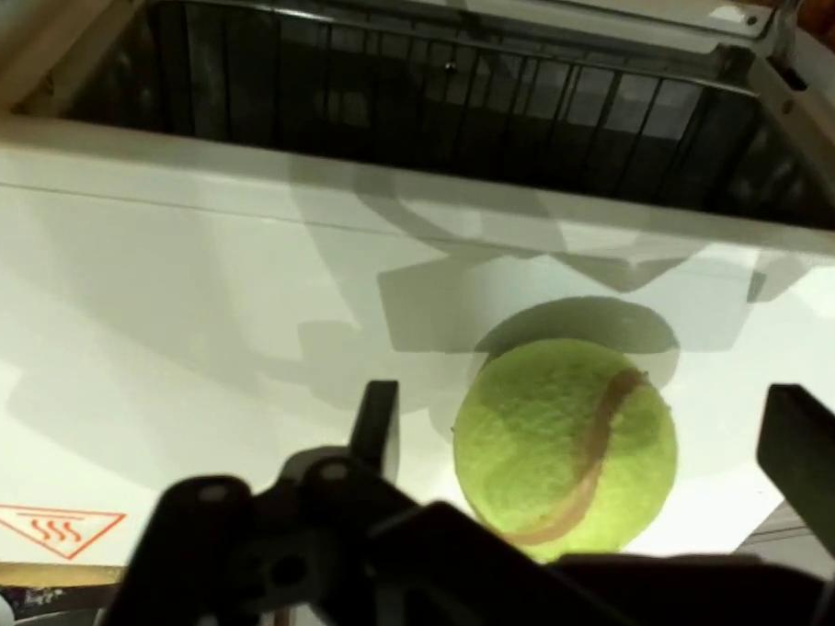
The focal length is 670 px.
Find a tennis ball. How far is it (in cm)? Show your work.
Position in the image: (566, 447)
Edges: (455, 463), (674, 433)
Size in the image = √((674 - 455)² + (463 - 433)²) = 221 px
Physical size ≈ 5.9 cm
Depth = focal length · physical size / size in the image = 670 · 5.9 / 221 = 17.9 cm
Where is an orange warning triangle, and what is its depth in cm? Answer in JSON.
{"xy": [62, 529], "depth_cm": 26.5}
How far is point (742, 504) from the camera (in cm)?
29.7
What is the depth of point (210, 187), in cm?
16.6
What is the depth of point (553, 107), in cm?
34.3
